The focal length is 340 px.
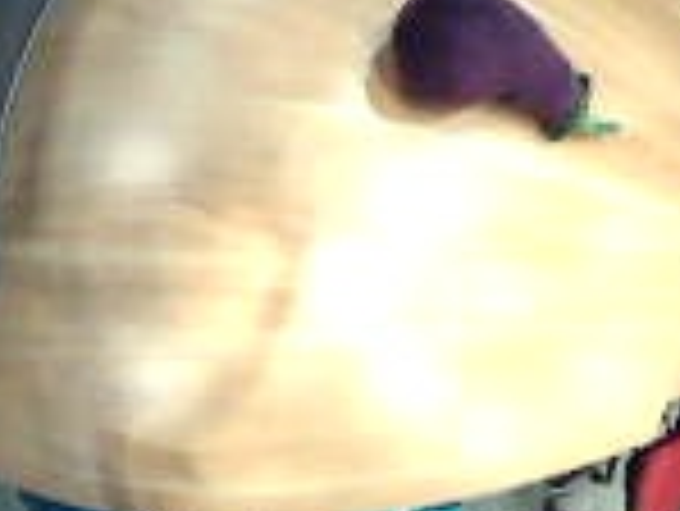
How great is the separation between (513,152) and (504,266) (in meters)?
0.10

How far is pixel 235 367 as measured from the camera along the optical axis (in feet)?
0.81

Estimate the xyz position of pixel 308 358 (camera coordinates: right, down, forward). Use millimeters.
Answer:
(-26, 72, 252)

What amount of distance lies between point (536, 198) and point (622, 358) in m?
0.22

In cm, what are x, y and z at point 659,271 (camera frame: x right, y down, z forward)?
(36.3, 1.5, 27.7)

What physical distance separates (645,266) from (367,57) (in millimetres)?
360

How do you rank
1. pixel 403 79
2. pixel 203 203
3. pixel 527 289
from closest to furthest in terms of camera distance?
pixel 403 79
pixel 203 203
pixel 527 289

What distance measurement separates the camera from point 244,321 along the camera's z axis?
0.25 metres

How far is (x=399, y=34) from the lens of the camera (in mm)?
196

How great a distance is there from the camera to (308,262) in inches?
9.81

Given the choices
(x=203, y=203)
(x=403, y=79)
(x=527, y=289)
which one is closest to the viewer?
(x=403, y=79)

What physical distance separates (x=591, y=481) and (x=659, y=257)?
64.72 inches

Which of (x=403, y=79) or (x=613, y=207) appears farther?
(x=613, y=207)

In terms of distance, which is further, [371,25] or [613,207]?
[613,207]

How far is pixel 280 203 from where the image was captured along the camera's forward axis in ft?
0.81

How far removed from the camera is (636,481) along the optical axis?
638 mm

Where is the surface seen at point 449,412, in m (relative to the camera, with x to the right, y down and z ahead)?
(0.084, 0.134, 0.263)

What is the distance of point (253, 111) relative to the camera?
0.791 feet

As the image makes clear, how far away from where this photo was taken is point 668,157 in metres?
0.27

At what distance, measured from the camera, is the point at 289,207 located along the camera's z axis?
0.809 feet

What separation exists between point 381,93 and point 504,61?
9.5 cm

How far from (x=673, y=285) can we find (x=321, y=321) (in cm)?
41.5

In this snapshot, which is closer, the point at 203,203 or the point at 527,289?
the point at 203,203
